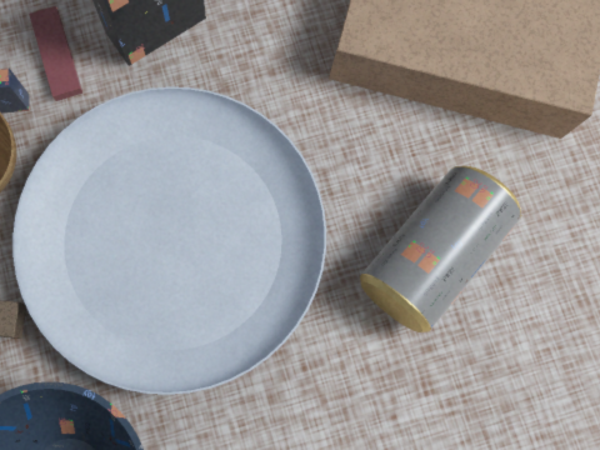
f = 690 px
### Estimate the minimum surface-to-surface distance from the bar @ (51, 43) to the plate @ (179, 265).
3.6 centimetres

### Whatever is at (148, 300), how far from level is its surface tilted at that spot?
0°

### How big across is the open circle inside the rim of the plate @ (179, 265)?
24.5 centimetres

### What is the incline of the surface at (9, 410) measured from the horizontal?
65°

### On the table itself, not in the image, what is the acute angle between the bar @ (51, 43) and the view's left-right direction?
71°

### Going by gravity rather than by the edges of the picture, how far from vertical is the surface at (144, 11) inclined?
0°

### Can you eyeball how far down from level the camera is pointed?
77°

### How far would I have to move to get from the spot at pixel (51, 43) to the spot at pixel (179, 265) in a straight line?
22.8 centimetres

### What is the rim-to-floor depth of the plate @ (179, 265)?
2.6 centimetres

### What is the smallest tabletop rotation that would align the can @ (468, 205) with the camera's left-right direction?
50°

